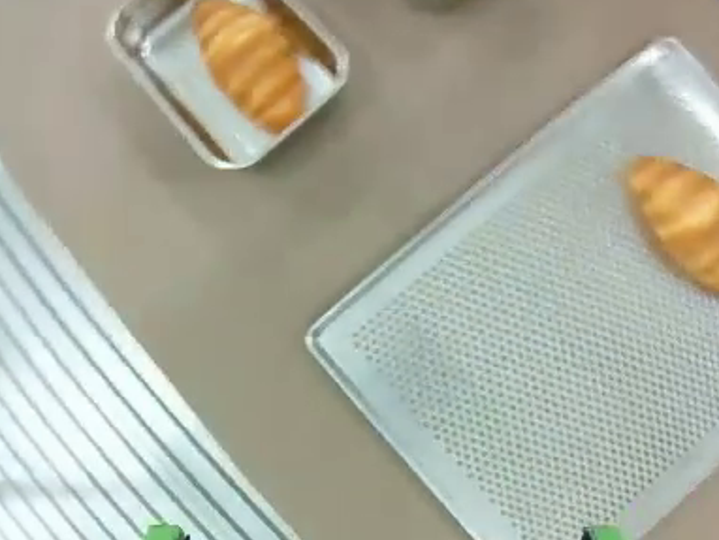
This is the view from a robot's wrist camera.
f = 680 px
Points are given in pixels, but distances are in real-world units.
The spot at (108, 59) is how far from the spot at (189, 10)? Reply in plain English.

The distance is about 3.4 inches.

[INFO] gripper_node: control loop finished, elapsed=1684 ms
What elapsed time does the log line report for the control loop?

1684 ms

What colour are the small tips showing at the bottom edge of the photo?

The tips are green.

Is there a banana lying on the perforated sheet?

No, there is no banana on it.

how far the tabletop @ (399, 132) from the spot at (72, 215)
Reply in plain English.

Around 11.4 inches.

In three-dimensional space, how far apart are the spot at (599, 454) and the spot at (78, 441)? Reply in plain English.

Roughly 21.0 inches.

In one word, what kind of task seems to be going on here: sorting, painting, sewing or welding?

Sorting

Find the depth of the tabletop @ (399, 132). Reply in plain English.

It's 21.5 inches away.

